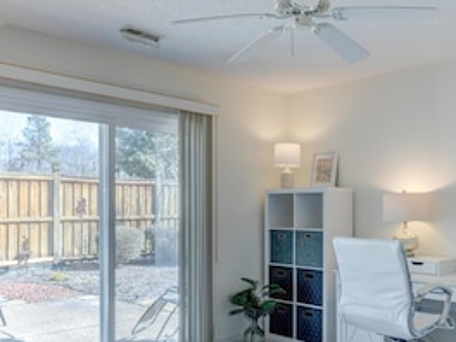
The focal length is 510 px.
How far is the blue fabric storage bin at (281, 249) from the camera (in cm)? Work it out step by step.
Endpoints: (281, 229), (281, 264)
Physical span ≈ 31.9 cm
Span in pixels = 264 - 229 = 35 px
Distance from the camera = focal length × physical span / span in pixels = 510 × 31.9 / 35 = 464.8 cm
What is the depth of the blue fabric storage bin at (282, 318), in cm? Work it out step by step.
Endpoints: (281, 302), (281, 336)
Physical span ≈ 31.5 cm
Span in pixels = 336 - 302 = 34 px
Distance from the camera = focal length × physical span / span in pixels = 510 × 31.5 / 34 = 472.5 cm
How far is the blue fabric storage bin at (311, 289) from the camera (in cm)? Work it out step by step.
Endpoints: (309, 269), (309, 305)
Physical span ≈ 31.5 cm
Span in pixels = 305 - 269 = 36 px
Distance from the camera = focal length × physical span / span in pixels = 510 × 31.5 / 36 = 446.2 cm
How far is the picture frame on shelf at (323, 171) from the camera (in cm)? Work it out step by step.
Endpoints: (325, 152), (325, 186)
Physical span ≈ 32.6 cm
Span in pixels = 186 - 152 = 34 px
Distance from the camera = focal length × physical span / span in pixels = 510 × 32.6 / 34 = 489.0 cm
